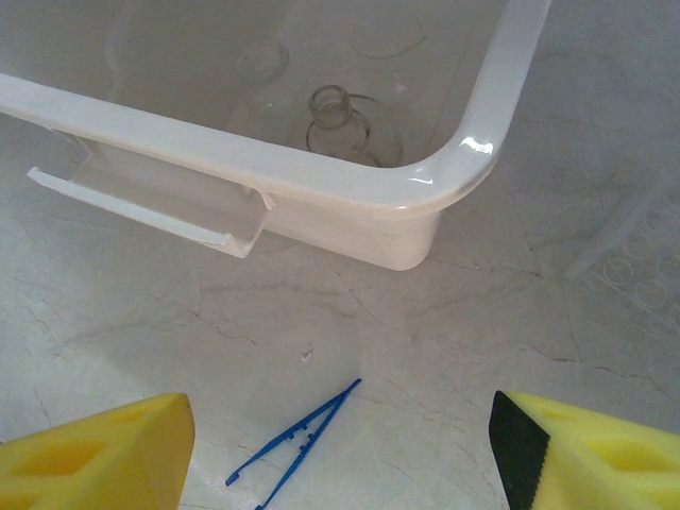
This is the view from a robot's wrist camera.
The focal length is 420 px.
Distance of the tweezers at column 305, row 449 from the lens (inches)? 10
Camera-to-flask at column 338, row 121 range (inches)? 9
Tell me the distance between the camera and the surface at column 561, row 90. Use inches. 12
